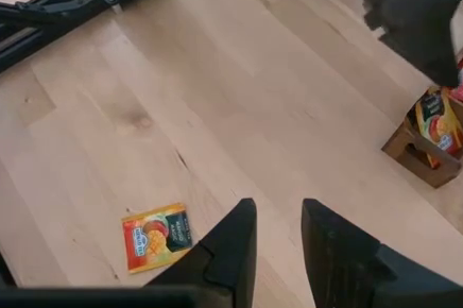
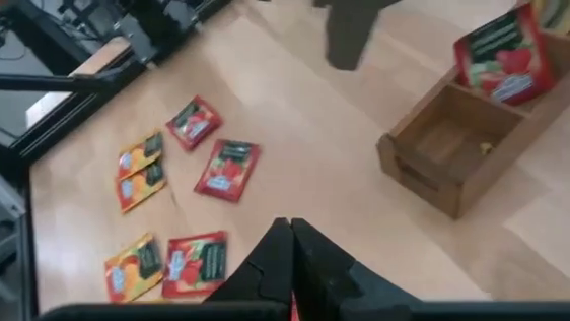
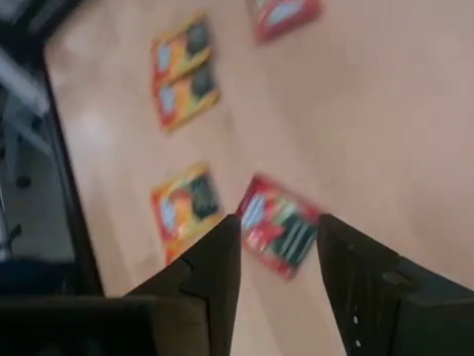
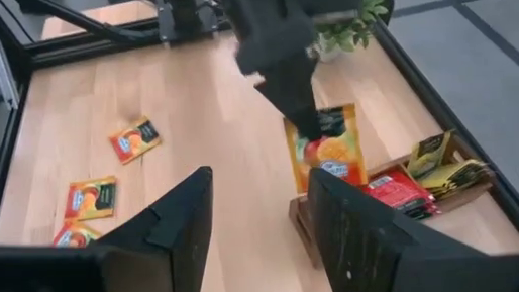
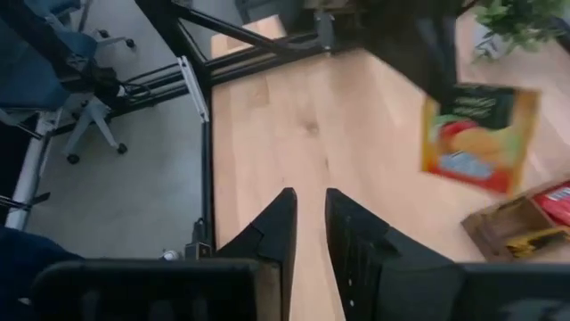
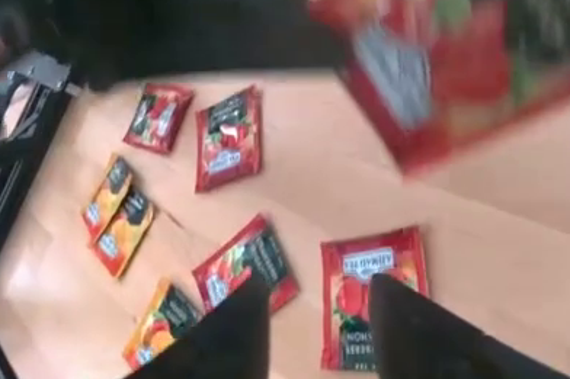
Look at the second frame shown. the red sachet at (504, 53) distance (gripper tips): 270 mm
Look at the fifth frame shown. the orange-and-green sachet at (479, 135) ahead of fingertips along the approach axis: 80 mm
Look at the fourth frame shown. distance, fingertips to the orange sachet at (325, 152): 213 mm
